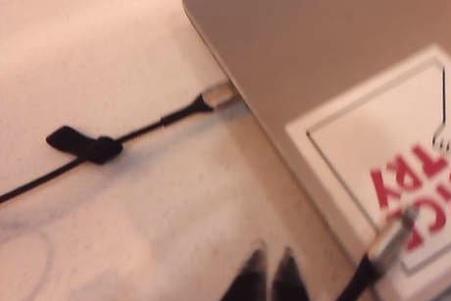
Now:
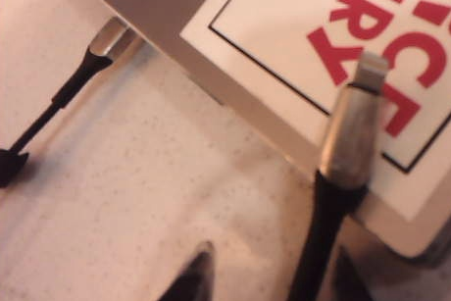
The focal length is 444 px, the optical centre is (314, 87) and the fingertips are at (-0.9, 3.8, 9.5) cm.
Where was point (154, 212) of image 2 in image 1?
[214, 227]
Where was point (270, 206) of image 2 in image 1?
[301, 255]
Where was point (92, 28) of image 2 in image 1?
[191, 72]
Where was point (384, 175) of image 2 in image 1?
[396, 270]
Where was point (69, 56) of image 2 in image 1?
[166, 83]
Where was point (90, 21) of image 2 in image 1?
[191, 64]
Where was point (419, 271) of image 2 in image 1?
out of view
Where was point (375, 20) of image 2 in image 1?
[413, 181]
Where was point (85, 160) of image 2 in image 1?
[164, 168]
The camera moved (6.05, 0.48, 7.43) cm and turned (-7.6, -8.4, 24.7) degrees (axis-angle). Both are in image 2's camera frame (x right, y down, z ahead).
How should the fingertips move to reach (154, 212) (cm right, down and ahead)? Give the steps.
Match in image 1: (214, 227)
Lens distortion: small
With the camera's turn undone = (214, 227) rotated by (7.6, 8.4, -24.7) degrees = (333, 179)
Shift in x = 333 - 154 = 179 px
Pixels from centre = 333 - 314 = 19 px
Depth = (focal length * move right - pixels from centre * move ahead) / shift = (444 * 6.05 - 19 * 7.43) / 179 = (2686.2 - 141.17) / 179 = 2545.03 / 179 = 14.2 cm
Right of the camera = (x - centre x) * depth / focal length = (154 - 314) * 14.2 / 444 = -5.1 cm
Down from the camera = (y - centre y) * depth / focal length = (212 - 87) * 14.2 / 444 = 4.0 cm
From the fingertips = (right, down, depth) - fingertips = (-5.1, 4.0, 14.2) - (-0.9, 3.8, 9.5) = (-4.2, 0.2, 4.7) cm
Would closing now pinch that exact spot? no
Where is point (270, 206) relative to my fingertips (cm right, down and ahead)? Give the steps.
Match in image 1: (301, 255)
Lens distortion: small
With the camera's turn undone = (301, 255) rotated by (7.6, 8.4, -24.7) degrees = (421, 171)
Shift in x = 421 - 270 = 151 px
Pixels from centre = 421 - 314 = 107 px
Depth = (focal length * move right - pixels from centre * move ahead) / shift = (444 * 6.05 - 107 * 7.43) / 151 = (2686.2 - 795.01) / 151 = 1891.19 / 151 = 12.5 cm
Right of the camera = (x - centre x) * depth / focal length = (270 - 314) * 12.5 / 444 = -1.2 cm
Down from the camera = (y - centre y) * depth / focal length = (206 - 87) * 12.5 / 444 = 3.4 cm
From the fingertips = (right, down, depth) - fingertips = (-1.2, 3.4, 12.5) - (-0.9, 3.8, 9.5) = (-0.3, -0.4, 3.0) cm
Would closing now pinch that exact spot? no
